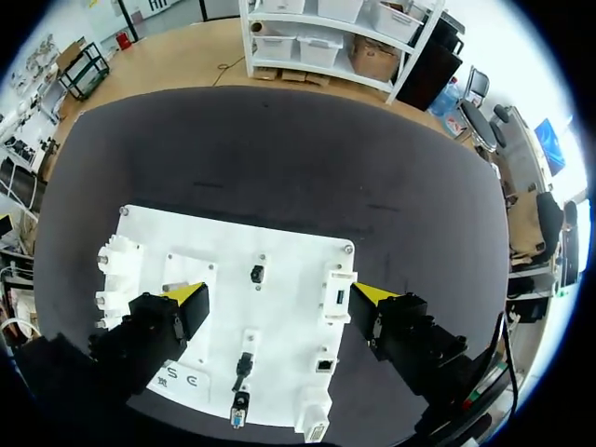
How far off is the point at (264, 232) from whoever took this picture in cm? A rough figure will do. Tell me briefly. Answer: 20 centimetres from the camera.
Range to the point at (318, 117) in cm? A rough figure will do. Tell me briefly. Answer: Maybe 25 centimetres.
Relative to the camera, is the point at (232, 77) nearer than the point at (201, 127)? Reply YES or NO. Answer: NO
From the camera's point of view, is the point at (331, 235) or the point at (413, 128) farther away? Answer in a sentence. Answer: It would be the point at (413, 128).
Range to the point at (313, 85) in cm? A rough figure will do. Answer in a sentence. Answer: It's 115 centimetres away.
